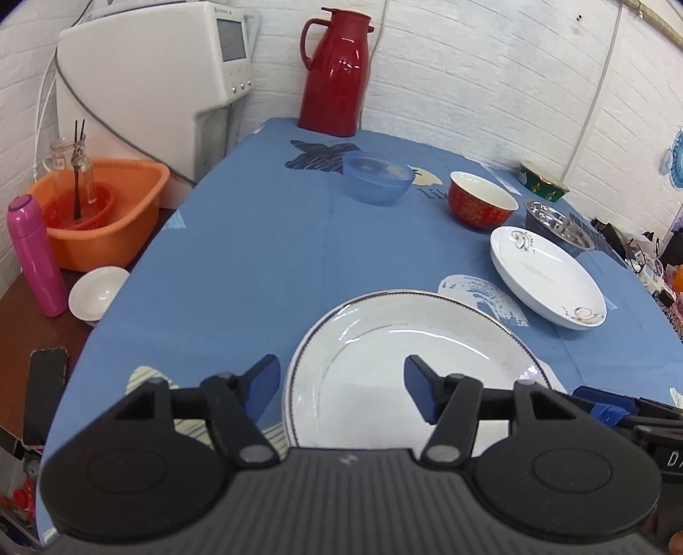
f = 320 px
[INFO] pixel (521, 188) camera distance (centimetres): 69.7
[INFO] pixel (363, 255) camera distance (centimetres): 31.3
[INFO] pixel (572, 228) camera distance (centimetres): 45.5
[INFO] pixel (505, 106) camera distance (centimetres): 69.0
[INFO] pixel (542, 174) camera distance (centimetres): 70.0
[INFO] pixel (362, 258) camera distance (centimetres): 30.9
